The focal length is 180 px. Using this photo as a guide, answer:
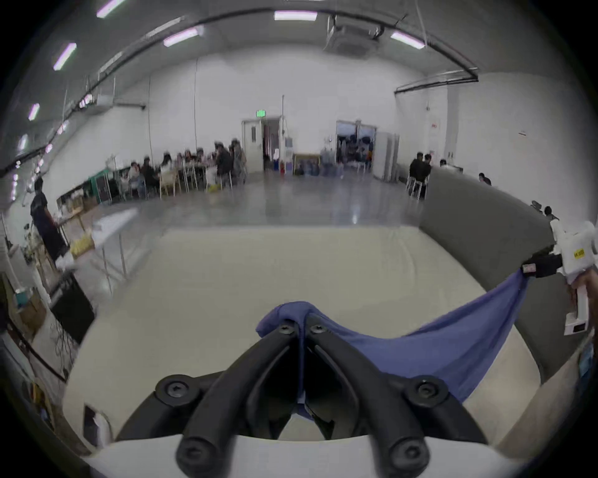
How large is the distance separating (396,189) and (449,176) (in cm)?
471.1

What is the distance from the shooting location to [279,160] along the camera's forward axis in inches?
242.70

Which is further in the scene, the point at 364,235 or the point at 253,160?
the point at 253,160

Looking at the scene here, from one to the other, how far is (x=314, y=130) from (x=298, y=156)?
3.925 ft

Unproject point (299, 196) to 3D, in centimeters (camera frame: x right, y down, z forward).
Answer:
(-0.2, -90.6, 368.4)

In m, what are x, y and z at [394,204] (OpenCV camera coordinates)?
(2.161, -0.801, 3.610)

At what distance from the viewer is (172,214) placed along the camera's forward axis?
281.5 centimetres

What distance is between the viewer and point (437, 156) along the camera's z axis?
5205 mm

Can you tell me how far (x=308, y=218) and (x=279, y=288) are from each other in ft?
6.663

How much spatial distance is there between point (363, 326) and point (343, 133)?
7.030 meters

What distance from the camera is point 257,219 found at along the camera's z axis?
257.8cm

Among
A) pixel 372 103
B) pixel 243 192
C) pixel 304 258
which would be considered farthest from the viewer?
pixel 372 103

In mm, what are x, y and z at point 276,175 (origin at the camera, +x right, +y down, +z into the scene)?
(-778, -2209, 5842)

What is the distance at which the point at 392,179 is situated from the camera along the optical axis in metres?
5.854

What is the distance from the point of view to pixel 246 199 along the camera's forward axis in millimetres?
3531

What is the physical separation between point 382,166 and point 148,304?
22.952 feet

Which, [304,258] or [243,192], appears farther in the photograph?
[243,192]

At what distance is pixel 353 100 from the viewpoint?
509.4 centimetres

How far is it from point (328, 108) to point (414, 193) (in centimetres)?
421.4

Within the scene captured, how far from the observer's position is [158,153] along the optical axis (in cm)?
530.5

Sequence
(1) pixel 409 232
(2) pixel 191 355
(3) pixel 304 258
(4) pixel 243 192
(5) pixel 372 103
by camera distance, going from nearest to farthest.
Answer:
(2) pixel 191 355
(3) pixel 304 258
(1) pixel 409 232
(4) pixel 243 192
(5) pixel 372 103

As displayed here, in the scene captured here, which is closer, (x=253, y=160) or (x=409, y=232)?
(x=409, y=232)

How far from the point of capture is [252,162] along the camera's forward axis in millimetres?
6194
